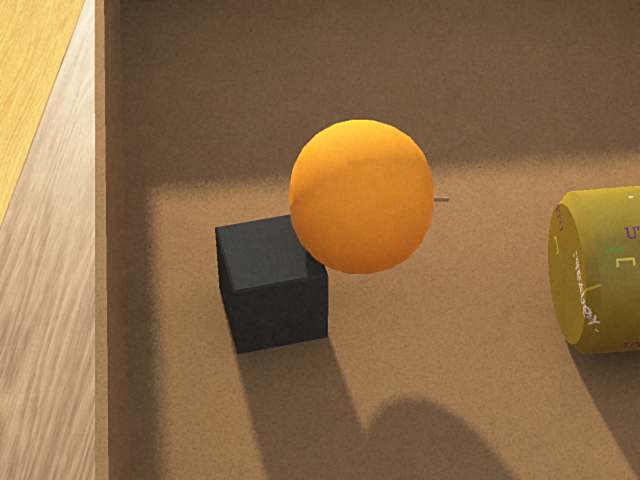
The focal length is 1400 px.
Query: Estimate the distance between the camera and pixel (509, 424).
Result: 73.2cm
Query: What is the distance between the camera and pixel (319, 372)?
Result: 75.7cm
Query: What's the distance to pixel (349, 170) from the camera position?
Result: 70.0cm
Query: What depth would a depth sensor at the camera report for pixel (252, 341)?
Result: 76.0cm
